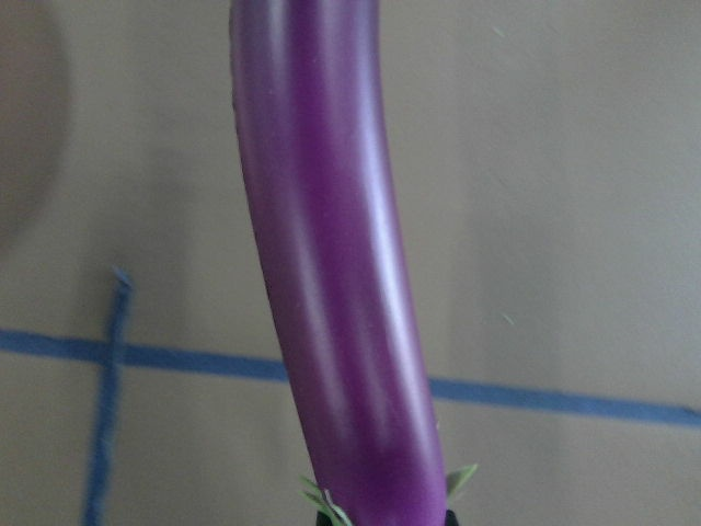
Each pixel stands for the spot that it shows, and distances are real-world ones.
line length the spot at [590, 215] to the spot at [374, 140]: 20.2 cm
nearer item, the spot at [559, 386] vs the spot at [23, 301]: the spot at [23, 301]
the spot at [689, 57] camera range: 29.8 cm
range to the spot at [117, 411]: 22.1 cm
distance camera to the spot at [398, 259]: 11.8 cm
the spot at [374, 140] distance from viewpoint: 11.3 cm
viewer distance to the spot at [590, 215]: 27.3 cm
